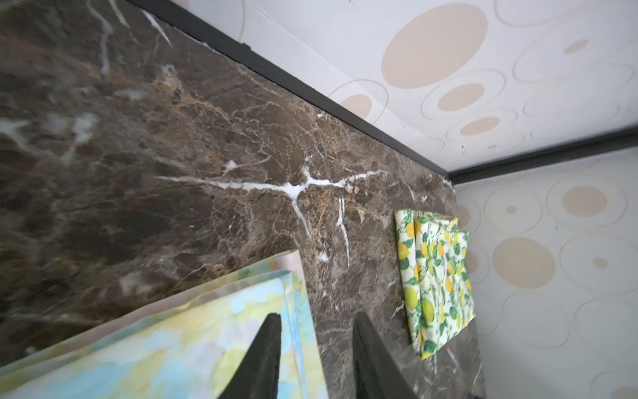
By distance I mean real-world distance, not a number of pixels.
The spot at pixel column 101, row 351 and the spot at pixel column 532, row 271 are 69.4cm apart.
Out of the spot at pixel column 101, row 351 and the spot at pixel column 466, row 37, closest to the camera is the spot at pixel column 101, row 351.
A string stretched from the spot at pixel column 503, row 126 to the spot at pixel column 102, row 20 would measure 52.7cm.
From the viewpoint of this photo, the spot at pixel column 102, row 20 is 12.9cm away.
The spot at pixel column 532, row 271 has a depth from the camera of 49.1cm.
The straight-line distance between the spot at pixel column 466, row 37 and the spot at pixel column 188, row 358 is 34.3cm.
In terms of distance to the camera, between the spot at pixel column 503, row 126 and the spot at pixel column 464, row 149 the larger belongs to the spot at pixel column 464, row 149.
